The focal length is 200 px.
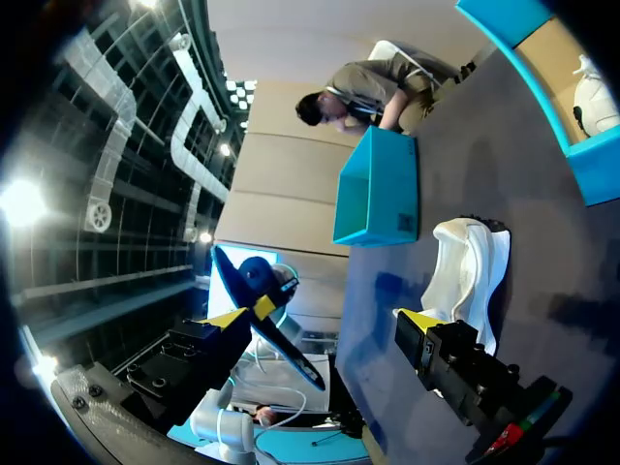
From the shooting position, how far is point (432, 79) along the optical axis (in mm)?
842

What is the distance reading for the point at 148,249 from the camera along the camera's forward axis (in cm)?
360.0

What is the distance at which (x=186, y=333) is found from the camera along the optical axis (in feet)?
0.199

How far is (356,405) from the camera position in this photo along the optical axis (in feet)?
1.954

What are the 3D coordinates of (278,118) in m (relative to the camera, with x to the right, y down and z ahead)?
(-0.584, -1.538, 2.259)

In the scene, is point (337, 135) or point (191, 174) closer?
point (337, 135)

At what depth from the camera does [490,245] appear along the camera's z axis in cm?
20.9

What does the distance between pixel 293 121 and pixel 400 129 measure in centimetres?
181.8

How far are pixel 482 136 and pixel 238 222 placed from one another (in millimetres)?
2179

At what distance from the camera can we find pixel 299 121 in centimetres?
230.0

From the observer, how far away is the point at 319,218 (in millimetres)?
2286

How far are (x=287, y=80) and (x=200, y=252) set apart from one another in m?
5.544

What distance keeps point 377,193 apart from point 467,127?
265mm

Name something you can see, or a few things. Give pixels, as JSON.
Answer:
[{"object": "sneaker", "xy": [467, 263]}]

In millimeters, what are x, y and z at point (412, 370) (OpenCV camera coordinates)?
(209, 313, 376)

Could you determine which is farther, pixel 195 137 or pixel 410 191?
pixel 195 137

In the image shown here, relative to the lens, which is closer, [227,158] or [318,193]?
[318,193]

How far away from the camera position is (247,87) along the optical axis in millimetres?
3784
